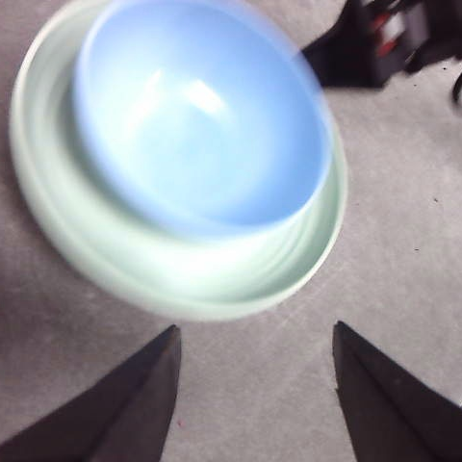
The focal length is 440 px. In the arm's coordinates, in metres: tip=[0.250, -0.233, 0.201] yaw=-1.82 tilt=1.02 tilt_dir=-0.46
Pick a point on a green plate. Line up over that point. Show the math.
Green plate: pixel (261, 274)
Where the gripper would land: (164, 447)
Offset right in the picture ≈ 0.051 m
Offset up in the picture ≈ 0.109 m
Picture right, in the arm's axes = (cos(yaw), sin(yaw)) = (cos(-1.82), sin(-1.82)) = (-0.247, -0.969)
Picture up, in the arm's axes = (-sin(yaw), cos(yaw)) = (0.969, -0.247)
Move = offset right × picture right + offset up × picture up = 0.051 × (-0.247, -0.969) + 0.109 × (0.969, -0.247) = (0.093, -0.076) m
Goal = tip + move = (0.250, -0.233) + (0.093, -0.076) = (0.343, -0.309) m
Length of the move = √(0.093² + (-0.076)²) = 0.120 m
Already lined up (within 0.02 m)? 0.120 ≥ 0.02, so no
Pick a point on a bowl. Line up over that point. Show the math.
Bowl: pixel (203, 124)
Where the gripper would land: (164, 447)
Offset right in the picture ≈ -0.010 m (measured in the arm's xy plane; from this camera angle, the point appears right of the landing spot)
Offset up in the picture ≈ 0.182 m
Picture right, in the arm's axes = (cos(yaw), sin(yaw)) = (cos(-1.82), sin(-1.82)) = (-0.247, -0.969)
Picture up, in the arm's axes = (-sin(yaw), cos(yaw)) = (0.969, -0.247)
Move = offset right × picture right + offset up × picture up = -0.010 × (-0.247, -0.969) + 0.182 × (0.969, -0.247) = (0.179, -0.035) m
Goal = tip + move = (0.250, -0.233) + (0.179, -0.035) = (0.429, -0.268) m
Length of the move = √(0.179² + (-0.035)²) = 0.182 m
Already lined up (within 0.02 m)? 0.182 ≥ 0.02, so no
